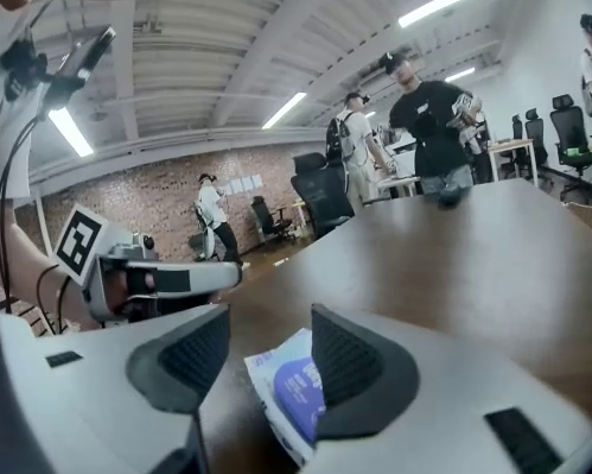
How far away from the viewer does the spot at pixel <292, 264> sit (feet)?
1.8 feet or so.
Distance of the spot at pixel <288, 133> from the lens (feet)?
The camera is 14.8 feet from the spot at pixel <288, 133>.
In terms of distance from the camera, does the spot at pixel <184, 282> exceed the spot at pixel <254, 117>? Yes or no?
no
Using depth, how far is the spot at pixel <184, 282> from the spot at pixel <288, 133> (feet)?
It comes to 17.2 feet.
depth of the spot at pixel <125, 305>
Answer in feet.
0.4 feet.
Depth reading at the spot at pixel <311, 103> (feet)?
Depth: 11.3 feet.
